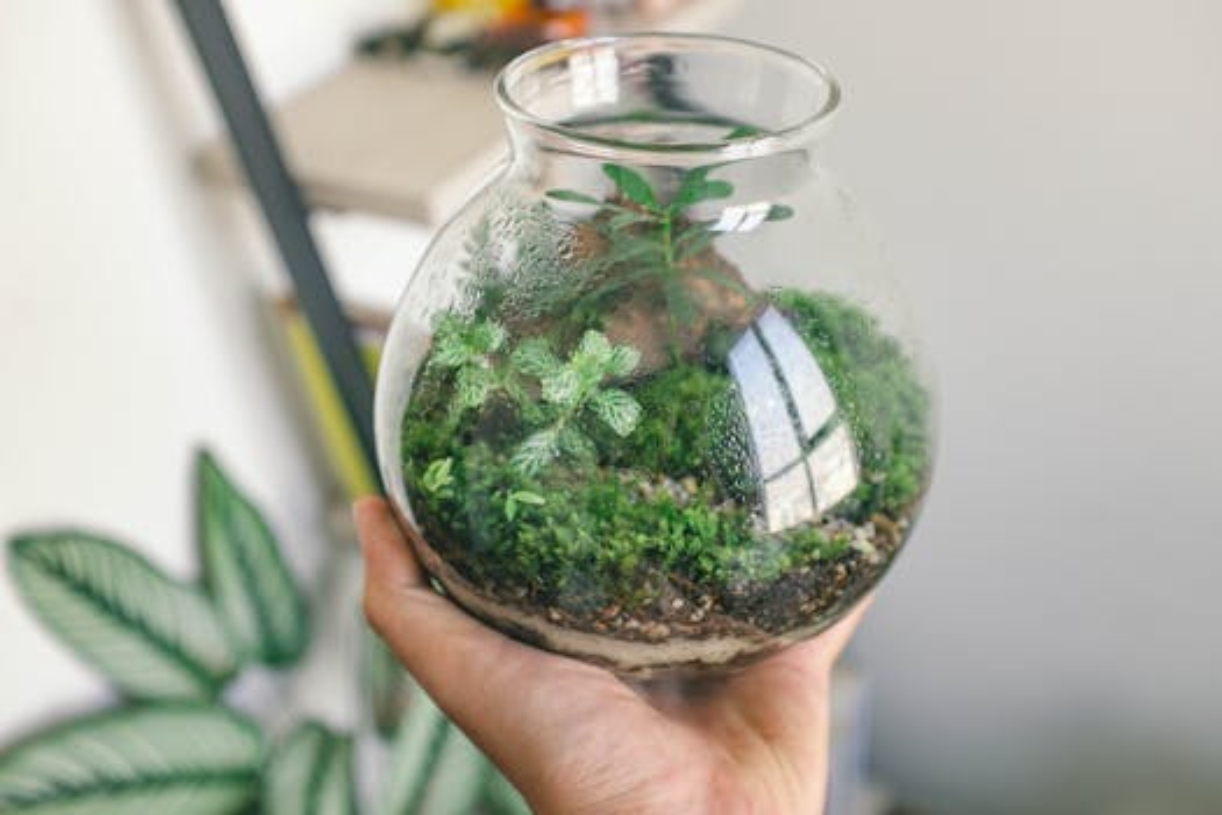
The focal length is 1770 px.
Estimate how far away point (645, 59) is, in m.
0.52
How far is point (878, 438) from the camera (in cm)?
48.3
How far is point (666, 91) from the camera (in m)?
0.52
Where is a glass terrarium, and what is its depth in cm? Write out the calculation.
Pixel: (657, 366)
Edge pixels: (648, 674), (662, 36)
Size in the image = √((662 - 648)² + (674 - 36)²) = 638 px
Actual size ≈ 17.0 cm
Distance from the camera = focal length × actual size / size in the image = 1770 × 17.0 / 638 = 47.2 cm
